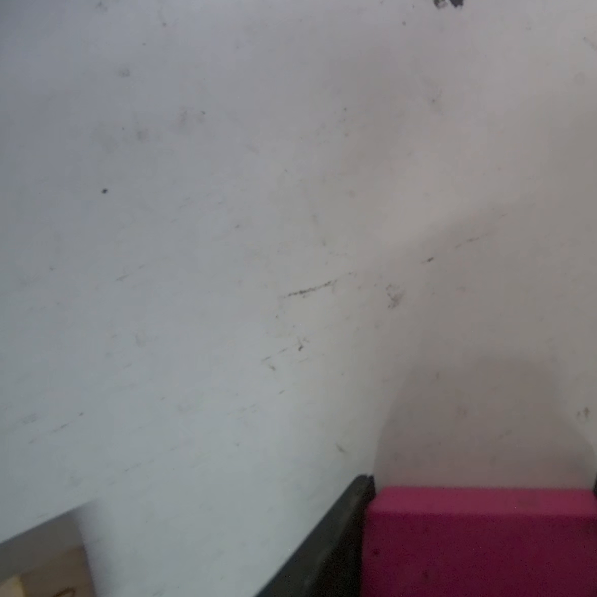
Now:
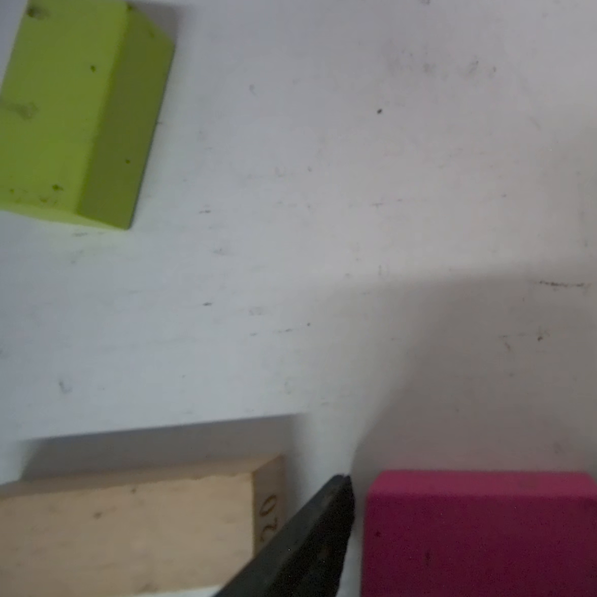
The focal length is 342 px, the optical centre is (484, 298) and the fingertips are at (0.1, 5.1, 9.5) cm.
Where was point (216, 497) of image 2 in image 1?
out of view
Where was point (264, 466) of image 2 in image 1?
[47, 563]
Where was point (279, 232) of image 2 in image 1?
[30, 336]
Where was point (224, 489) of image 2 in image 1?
out of view
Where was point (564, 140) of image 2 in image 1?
[282, 153]
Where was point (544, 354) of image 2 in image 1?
[308, 361]
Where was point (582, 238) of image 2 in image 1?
[320, 239]
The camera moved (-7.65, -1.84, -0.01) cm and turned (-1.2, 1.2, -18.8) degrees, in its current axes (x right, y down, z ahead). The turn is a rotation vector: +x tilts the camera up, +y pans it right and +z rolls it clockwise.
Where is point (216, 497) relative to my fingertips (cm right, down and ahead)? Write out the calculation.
Match in image 1: out of view, so can't triangulate
Depth by eye ≈ 8.5 cm
Right of the camera ≈ -6.7 cm
Down from the camera ≈ 4.7 cm
Offset = (right, down, depth) - fingertips = (-6.7, 4.7, 8.5) - (0.1, 5.1, 9.5) = (-6.8, -0.4, -1.0) cm
Between the fingers? no
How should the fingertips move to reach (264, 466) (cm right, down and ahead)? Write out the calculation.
Match in image 1: (47, 563)
Lens distortion: small
Corrected for the turn = (47, 563) rotated by (1.2, -1.2, 18.8) degrees = (-30, 402)
Shift in x = -30 - 264 = -294 px
Pixels from centre = -30 - 484 = -514 px
Depth = (focal length · move right - pixels from centre · move ahead) / shift = (342 · (-7.65) - (-514) · (-0.01)) / (-294) = (-2616.3 - 5.14) / (-294) = -2621.44 / (-294) = 8.9 cm
Right of the camera ≈ -5.8 cm
Down from the camera ≈ 4.1 cm
Offset = (right, down, depth) - fingertips = (-5.8, 4.1, 8.9) - (0.1, 5.1, 9.5) = (-5.9, -1.0, -0.6) cm
Between the fingers? no
